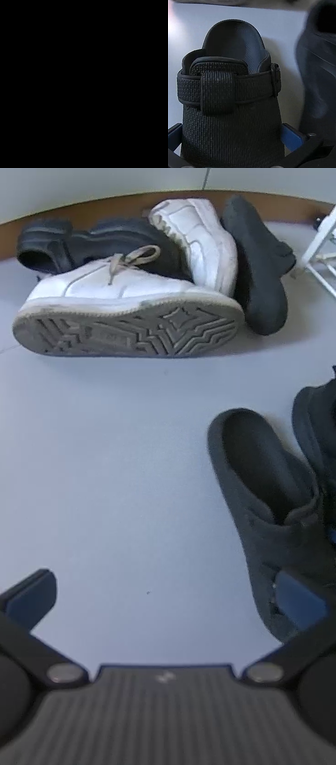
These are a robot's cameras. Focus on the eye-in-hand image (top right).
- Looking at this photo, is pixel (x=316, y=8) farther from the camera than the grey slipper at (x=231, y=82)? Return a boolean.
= True
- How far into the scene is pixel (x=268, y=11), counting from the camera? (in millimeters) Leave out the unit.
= 322
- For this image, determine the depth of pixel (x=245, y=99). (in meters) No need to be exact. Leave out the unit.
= 0.10
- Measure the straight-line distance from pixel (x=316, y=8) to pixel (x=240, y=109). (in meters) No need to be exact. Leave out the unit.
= 0.17
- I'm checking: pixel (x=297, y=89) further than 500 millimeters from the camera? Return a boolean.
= False
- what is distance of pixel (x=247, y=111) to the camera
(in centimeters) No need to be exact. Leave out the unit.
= 11
